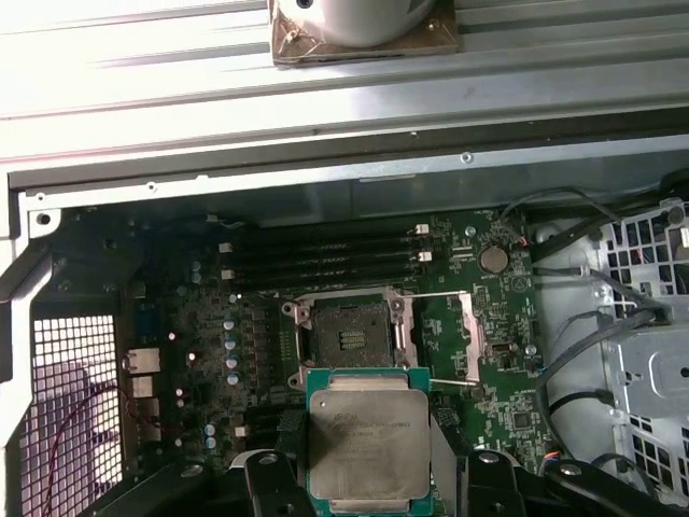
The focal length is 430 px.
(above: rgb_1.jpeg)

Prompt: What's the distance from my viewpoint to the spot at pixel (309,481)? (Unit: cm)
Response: ~15.4cm

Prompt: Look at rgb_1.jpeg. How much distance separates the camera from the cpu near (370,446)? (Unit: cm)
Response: ~15.7cm

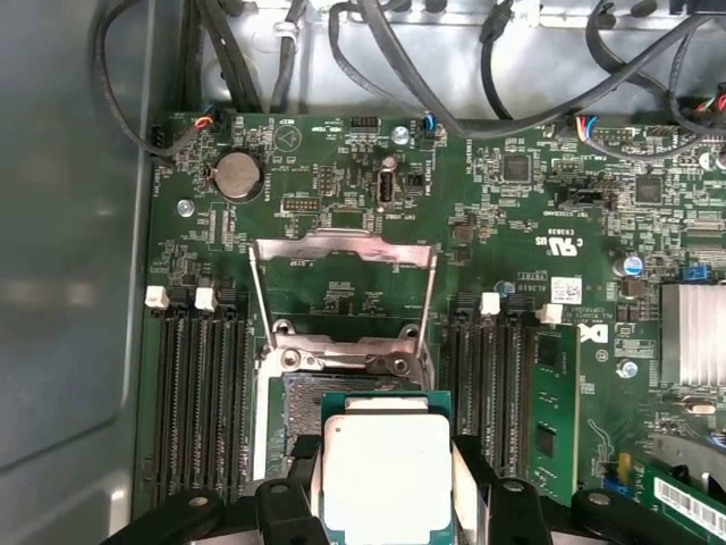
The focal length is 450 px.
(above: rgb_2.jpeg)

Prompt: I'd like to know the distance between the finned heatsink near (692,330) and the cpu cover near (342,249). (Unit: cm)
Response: ~14.9cm

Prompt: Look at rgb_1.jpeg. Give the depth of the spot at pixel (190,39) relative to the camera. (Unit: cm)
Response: ~37.1cm

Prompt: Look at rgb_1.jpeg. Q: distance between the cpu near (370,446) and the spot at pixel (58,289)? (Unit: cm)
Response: ~18.1cm

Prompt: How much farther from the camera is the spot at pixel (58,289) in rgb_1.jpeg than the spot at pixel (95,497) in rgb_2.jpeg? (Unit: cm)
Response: 5.0cm

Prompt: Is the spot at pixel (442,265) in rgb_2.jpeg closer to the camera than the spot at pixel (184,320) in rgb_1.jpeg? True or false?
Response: True

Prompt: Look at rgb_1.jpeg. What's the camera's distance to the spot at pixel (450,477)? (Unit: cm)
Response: ~11.7cm

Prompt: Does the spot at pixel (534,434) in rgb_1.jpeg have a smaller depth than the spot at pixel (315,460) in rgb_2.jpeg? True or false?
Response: False

